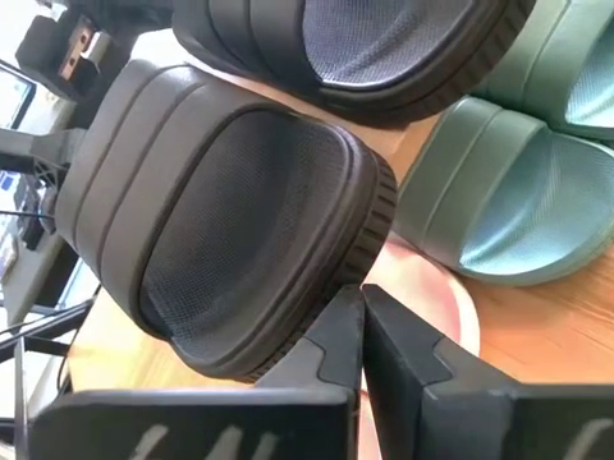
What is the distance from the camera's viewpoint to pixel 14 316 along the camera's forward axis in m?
0.85

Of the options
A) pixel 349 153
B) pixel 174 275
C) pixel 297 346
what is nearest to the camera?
pixel 297 346

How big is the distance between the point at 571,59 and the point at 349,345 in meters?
0.23

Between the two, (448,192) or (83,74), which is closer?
(448,192)

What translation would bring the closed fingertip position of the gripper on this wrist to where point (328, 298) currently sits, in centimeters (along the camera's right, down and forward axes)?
(-0.9, 0.0, 0.5)

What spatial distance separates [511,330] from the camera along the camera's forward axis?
0.24 m

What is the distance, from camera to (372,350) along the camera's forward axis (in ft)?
0.28

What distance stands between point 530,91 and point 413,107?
5.71 inches

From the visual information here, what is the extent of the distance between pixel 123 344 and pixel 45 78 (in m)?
0.20

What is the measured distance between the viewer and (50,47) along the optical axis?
301 millimetres

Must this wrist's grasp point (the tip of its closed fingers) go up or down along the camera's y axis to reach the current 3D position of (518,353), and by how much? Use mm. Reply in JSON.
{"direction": "down", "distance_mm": 52}

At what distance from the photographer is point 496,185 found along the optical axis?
22.0 cm

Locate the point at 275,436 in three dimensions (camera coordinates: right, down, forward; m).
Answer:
(-0.003, 0.018, 0.035)

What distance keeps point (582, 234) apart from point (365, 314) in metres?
0.18

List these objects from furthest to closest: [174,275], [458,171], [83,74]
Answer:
[83,74], [458,171], [174,275]

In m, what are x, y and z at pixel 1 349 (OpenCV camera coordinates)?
(-0.395, 0.155, 0.548)

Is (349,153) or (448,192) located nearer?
(349,153)

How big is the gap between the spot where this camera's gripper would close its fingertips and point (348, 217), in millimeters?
23

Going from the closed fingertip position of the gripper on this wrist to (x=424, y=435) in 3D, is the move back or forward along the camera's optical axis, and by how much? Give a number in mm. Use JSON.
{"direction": "back", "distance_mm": 49}

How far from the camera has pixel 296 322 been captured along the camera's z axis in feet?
0.37

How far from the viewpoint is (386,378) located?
3.05 inches

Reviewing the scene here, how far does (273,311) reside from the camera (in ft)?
0.37

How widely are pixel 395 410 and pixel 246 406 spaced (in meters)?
0.05

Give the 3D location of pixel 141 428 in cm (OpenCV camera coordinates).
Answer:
(-1.4, 1.7, 3.6)

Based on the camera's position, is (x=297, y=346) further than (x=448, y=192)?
No

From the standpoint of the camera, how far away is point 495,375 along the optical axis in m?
0.06

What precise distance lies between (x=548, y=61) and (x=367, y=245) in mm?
188
